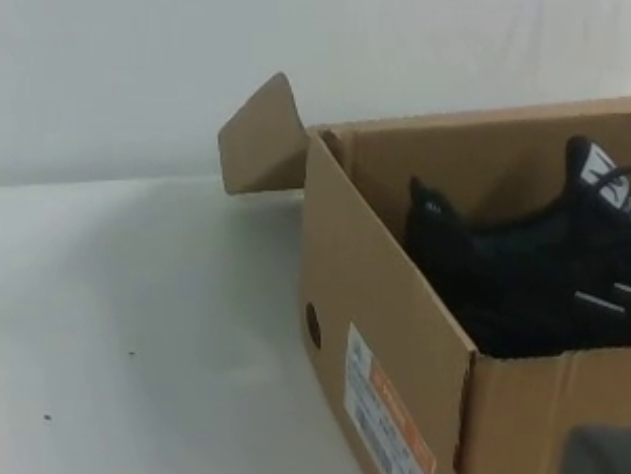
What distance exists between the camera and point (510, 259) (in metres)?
0.640

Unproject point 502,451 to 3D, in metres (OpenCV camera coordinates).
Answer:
(0.071, 0.083, 0.498)

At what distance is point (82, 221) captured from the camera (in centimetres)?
82.6

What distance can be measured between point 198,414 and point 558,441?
209 mm

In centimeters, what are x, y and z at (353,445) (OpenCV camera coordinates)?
(1.8, 10.1, 62.2)

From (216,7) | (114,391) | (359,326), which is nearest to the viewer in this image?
(359,326)

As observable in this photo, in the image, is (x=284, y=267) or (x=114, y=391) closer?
(x=114, y=391)

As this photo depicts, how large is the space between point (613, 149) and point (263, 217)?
9.45 inches

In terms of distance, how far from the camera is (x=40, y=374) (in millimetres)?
668

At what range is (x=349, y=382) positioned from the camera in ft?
2.036

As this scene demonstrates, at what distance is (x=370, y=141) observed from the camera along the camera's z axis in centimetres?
66.3

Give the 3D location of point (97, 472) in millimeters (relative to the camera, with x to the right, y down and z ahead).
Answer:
(-104, 113, 599)

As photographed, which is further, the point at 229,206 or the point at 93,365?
the point at 229,206

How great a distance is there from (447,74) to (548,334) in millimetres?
332

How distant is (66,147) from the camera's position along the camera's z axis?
883 millimetres

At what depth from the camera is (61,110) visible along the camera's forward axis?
0.867 metres

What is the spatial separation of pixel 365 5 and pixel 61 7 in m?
0.207

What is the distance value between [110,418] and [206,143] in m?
0.314

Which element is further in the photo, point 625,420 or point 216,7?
point 216,7

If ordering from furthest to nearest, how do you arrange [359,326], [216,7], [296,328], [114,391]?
[216,7] > [296,328] > [114,391] > [359,326]

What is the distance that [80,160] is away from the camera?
2.923 feet

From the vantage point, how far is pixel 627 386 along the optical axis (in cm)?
49.8
